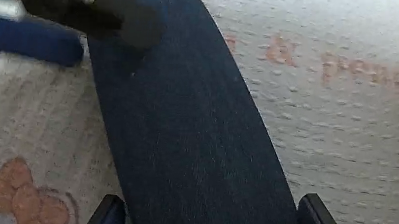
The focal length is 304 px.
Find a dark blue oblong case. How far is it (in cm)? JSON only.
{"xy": [198, 150], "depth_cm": 12.8}
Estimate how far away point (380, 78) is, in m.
0.17
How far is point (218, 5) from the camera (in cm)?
18.7
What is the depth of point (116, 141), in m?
0.14
